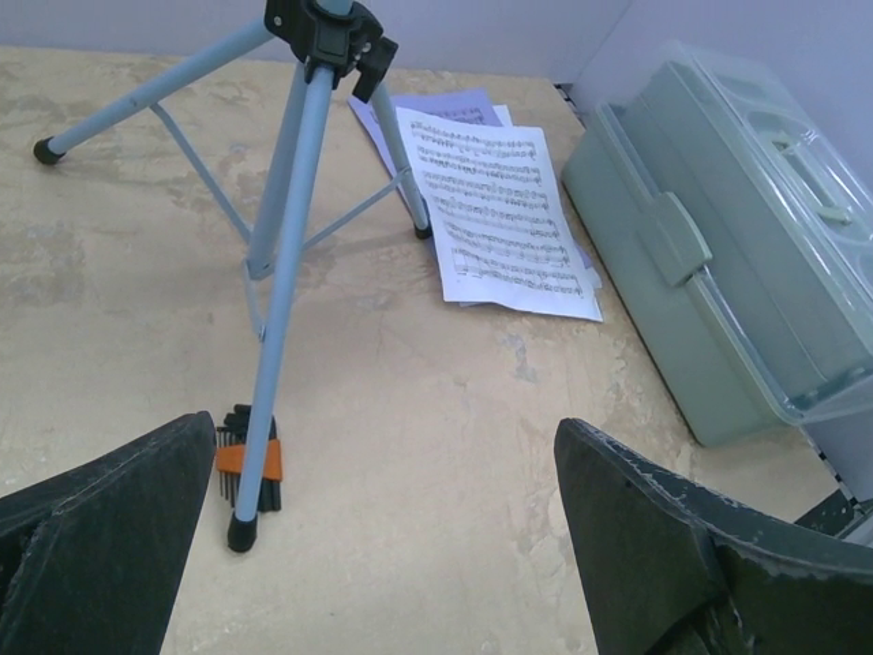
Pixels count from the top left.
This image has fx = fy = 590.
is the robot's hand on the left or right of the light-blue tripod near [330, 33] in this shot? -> Right.
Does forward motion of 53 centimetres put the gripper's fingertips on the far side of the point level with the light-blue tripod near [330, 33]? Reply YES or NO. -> YES.
